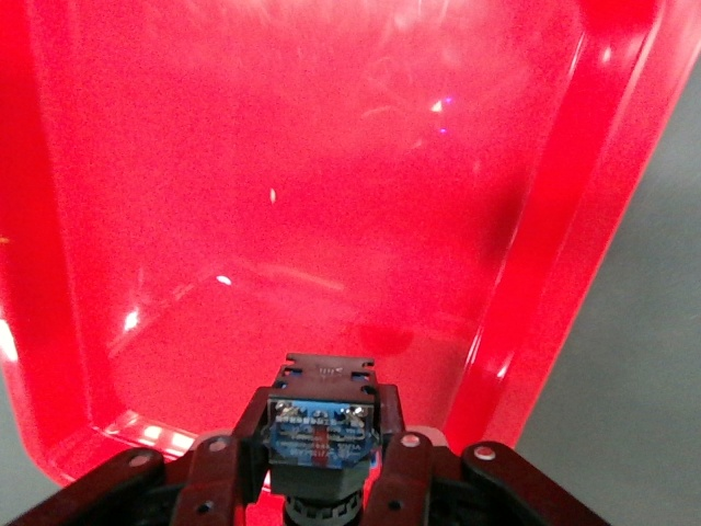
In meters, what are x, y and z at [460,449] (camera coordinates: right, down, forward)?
(0.049, 0.083, 0.192)

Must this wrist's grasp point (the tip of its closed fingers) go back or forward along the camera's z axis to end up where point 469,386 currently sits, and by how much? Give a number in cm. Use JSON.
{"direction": "forward", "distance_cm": 2.6}

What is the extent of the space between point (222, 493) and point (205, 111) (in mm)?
143

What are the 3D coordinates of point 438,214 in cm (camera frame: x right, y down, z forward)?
(3.4, -2.1, 16.8)

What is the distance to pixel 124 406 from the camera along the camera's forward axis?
0.262 metres

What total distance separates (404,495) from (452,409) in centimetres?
12.2

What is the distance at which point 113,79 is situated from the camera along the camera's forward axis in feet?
0.577

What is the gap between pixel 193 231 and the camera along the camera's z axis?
0.197 meters

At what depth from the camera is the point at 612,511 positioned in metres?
0.210

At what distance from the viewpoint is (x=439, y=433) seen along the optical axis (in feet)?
0.444

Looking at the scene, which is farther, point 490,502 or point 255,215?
point 255,215

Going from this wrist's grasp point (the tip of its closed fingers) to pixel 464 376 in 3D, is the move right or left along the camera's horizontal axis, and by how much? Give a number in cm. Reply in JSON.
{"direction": "right", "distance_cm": 6.1}

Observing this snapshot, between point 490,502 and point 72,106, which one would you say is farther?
point 72,106

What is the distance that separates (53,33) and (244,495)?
195mm

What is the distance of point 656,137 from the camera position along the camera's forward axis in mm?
118

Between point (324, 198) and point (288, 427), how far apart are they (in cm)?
9.0

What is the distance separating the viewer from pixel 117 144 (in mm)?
188

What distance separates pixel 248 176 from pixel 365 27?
0.243 ft

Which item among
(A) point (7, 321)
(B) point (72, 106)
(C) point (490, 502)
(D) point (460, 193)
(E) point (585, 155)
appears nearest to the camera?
(C) point (490, 502)

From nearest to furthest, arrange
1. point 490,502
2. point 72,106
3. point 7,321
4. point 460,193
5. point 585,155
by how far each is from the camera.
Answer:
point 490,502
point 585,155
point 460,193
point 72,106
point 7,321

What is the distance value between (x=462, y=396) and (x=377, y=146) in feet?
0.387

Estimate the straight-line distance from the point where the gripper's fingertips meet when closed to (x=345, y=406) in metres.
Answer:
0.036

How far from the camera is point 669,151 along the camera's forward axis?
0.144 m

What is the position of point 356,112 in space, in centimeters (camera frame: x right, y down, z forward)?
(0.1, -5.8, 15.9)

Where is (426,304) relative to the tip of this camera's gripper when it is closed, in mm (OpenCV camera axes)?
(42, -46, 20)

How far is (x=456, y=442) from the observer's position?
0.199 m

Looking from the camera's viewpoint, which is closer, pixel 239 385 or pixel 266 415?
pixel 266 415
